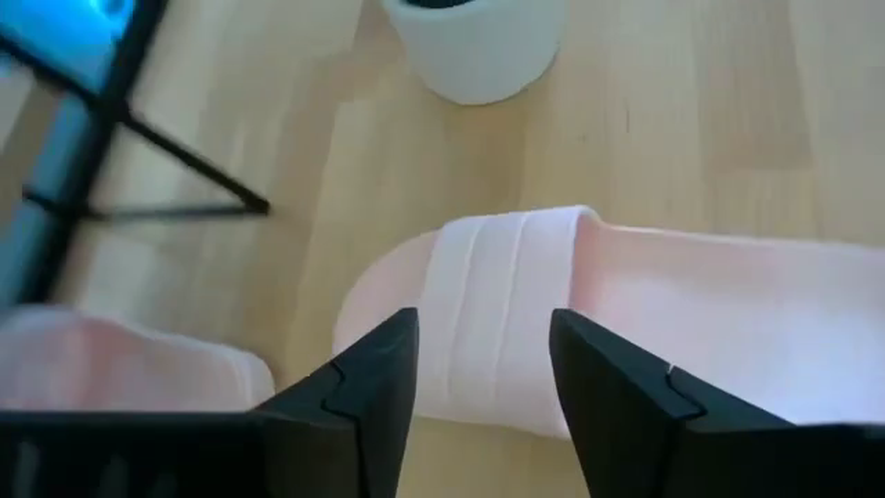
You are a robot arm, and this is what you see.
[INFO] the white pot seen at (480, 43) ahead of fingertips along the tool axis: 6.7 inches
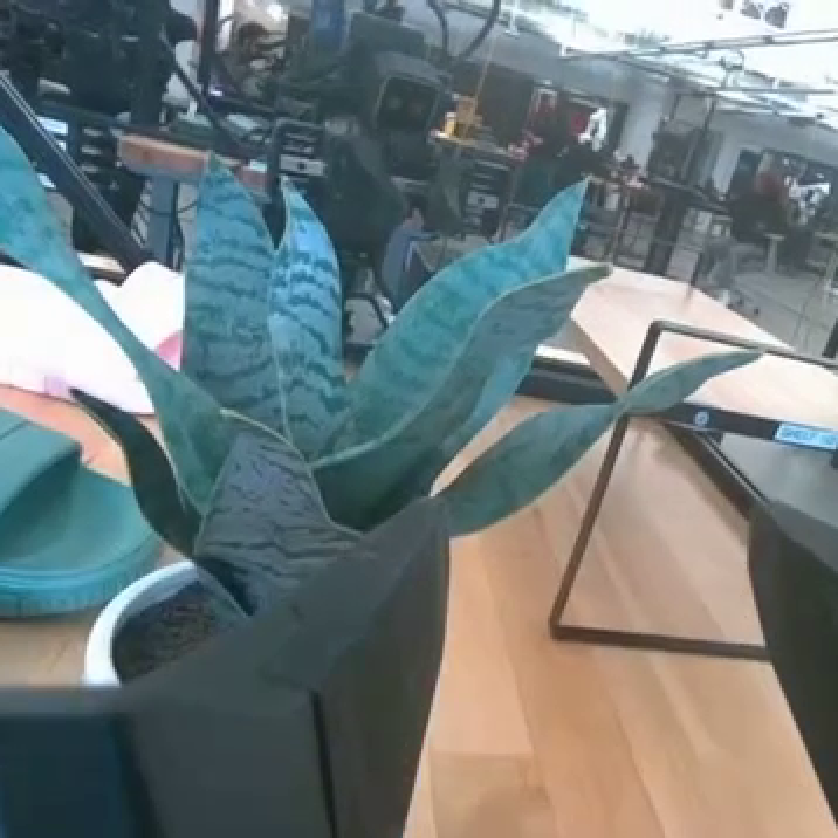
[INFO] the plant ahead of fingertips along the tool axis: 2.8 inches
